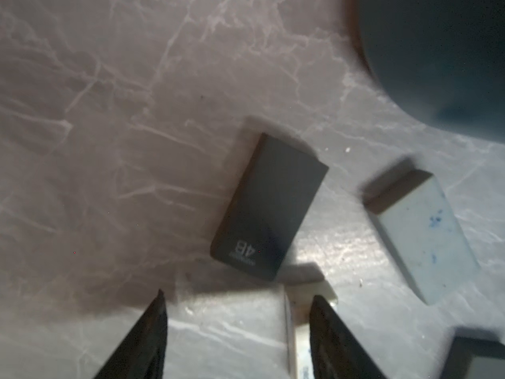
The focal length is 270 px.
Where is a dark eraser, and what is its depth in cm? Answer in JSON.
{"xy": [282, 177], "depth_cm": 9.1}
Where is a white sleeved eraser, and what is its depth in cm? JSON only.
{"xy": [410, 212], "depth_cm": 9.6}
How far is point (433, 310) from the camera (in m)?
0.117
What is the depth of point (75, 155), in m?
0.093
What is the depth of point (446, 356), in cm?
12.2
